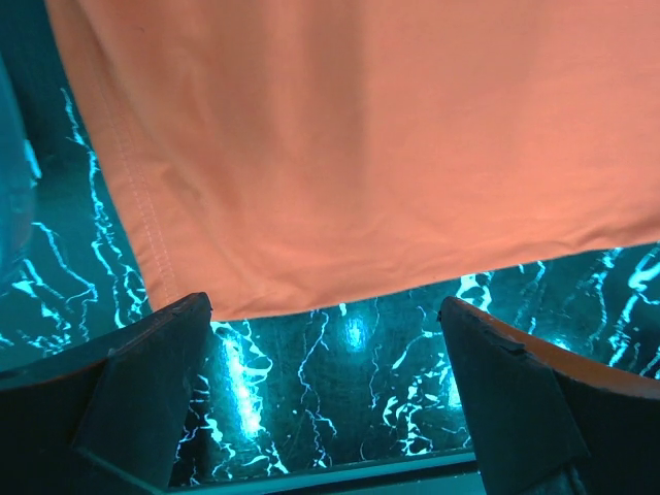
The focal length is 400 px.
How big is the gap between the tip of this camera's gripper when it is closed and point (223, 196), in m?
0.096

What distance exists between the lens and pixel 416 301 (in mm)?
270

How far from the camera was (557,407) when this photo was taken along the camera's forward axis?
2.93 inches

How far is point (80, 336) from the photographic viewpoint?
0.820ft

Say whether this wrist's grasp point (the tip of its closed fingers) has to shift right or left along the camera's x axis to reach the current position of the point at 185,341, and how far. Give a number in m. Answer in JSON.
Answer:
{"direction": "left", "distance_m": 0.044}

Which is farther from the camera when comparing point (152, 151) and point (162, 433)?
point (152, 151)

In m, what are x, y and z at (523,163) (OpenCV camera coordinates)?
(0.109, -0.050, 0.227)

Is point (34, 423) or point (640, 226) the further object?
point (640, 226)

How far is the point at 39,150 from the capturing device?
0.191 metres

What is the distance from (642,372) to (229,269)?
0.360 m

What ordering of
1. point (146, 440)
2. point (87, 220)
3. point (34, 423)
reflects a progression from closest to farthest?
point (34, 423), point (146, 440), point (87, 220)

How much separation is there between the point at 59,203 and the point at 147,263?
0.174ft

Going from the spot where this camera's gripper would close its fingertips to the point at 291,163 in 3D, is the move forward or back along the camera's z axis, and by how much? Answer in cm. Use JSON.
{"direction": "forward", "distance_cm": 6.0}

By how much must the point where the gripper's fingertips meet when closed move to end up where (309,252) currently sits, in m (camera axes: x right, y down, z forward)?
(-0.011, -0.019, 0.088)

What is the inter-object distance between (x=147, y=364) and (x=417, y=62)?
0.175 meters

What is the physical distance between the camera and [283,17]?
0.176 meters

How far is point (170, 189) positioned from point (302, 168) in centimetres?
6.9

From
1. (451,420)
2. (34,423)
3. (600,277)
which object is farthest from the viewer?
(451,420)

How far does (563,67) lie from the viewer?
0.202m

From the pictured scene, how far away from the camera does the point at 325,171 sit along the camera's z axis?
214 mm

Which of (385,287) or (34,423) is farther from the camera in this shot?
(385,287)

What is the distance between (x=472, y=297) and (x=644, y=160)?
12.9cm

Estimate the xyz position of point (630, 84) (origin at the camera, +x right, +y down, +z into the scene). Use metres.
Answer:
(0.159, -0.089, 0.211)

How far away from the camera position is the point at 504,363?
0.318 ft

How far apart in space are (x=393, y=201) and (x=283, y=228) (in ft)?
0.211

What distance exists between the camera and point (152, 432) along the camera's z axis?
0.103 m

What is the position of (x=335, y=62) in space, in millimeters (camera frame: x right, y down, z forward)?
(2, -89, 188)
